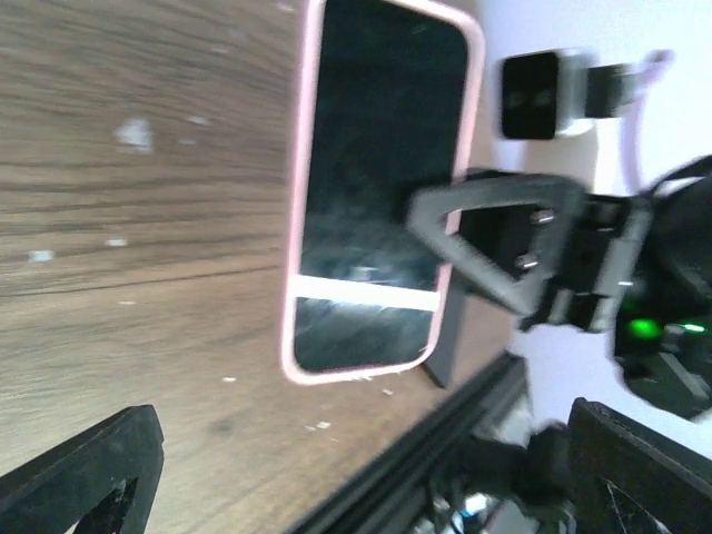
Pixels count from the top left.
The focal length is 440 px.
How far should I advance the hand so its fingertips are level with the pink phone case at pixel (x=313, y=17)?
95 mm

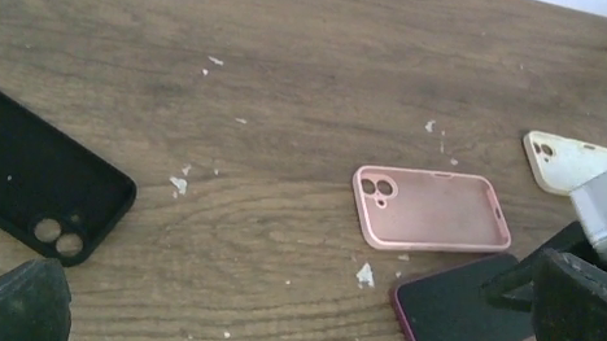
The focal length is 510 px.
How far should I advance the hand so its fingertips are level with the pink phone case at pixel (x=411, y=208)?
307 mm

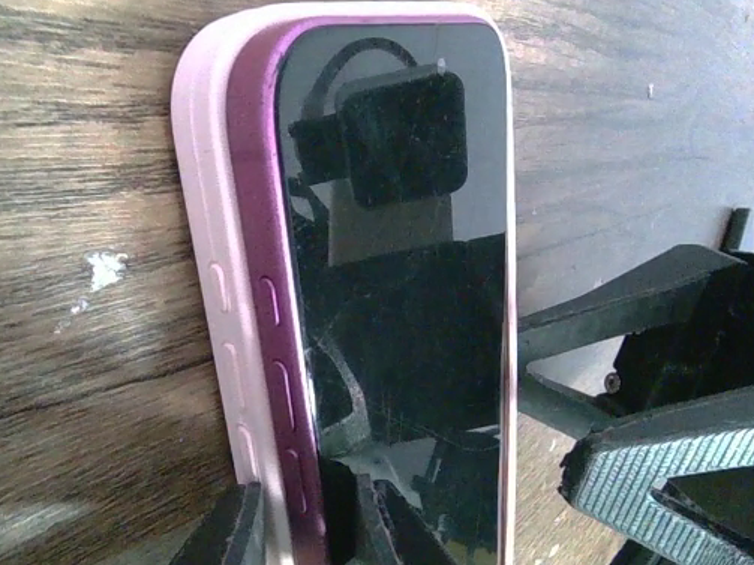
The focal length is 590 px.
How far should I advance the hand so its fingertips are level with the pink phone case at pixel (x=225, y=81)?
8 mm

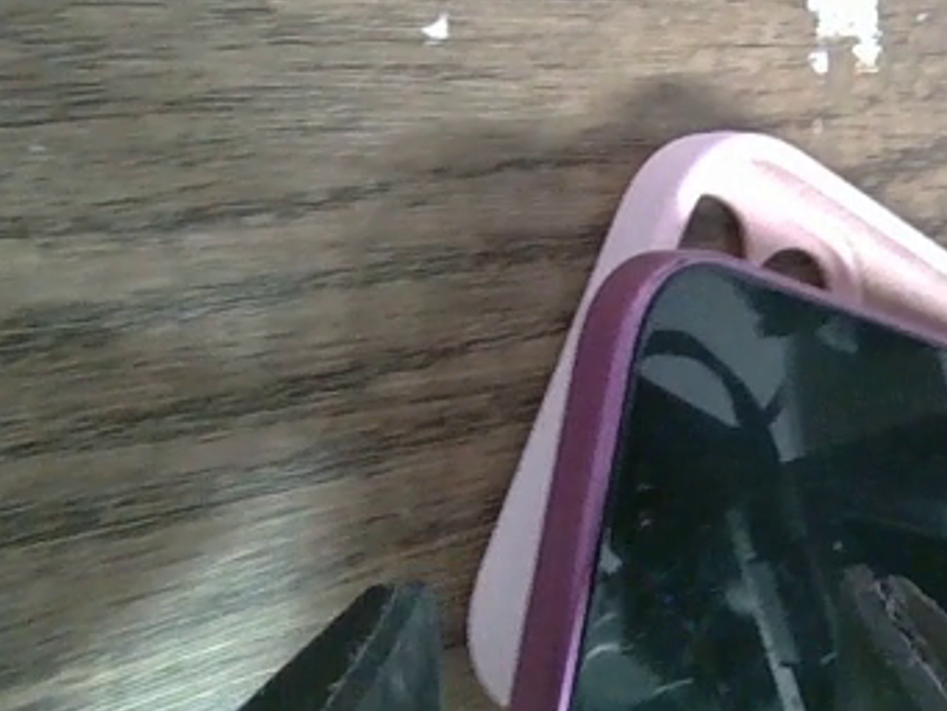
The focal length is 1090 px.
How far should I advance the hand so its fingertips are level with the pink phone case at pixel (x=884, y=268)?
70 mm

